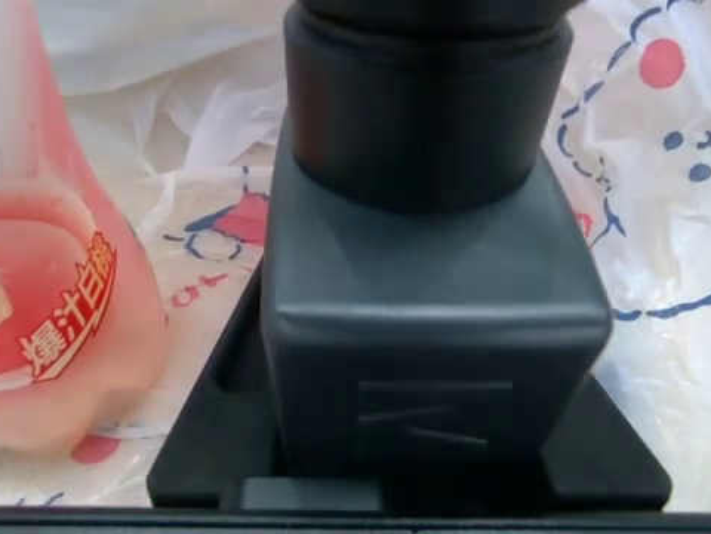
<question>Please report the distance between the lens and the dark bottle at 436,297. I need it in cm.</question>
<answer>5.4 cm</answer>
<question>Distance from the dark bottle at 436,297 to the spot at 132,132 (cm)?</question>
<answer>20.9 cm</answer>
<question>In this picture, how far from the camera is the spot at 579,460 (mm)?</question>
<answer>69 mm</answer>
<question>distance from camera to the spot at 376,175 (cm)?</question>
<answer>5.8 cm</answer>
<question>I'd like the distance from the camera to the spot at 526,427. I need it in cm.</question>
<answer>6.2 cm</answer>
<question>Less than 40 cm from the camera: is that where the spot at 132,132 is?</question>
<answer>yep</answer>
